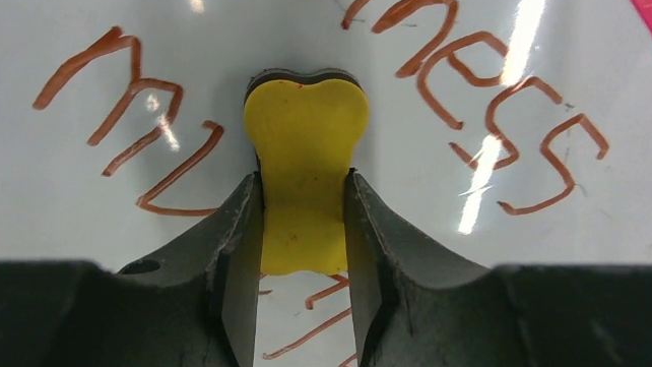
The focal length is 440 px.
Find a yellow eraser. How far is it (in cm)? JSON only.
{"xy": [307, 109], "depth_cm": 13.0}
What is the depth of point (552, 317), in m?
0.032
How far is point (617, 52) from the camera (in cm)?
14.5
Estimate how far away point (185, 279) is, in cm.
6.3
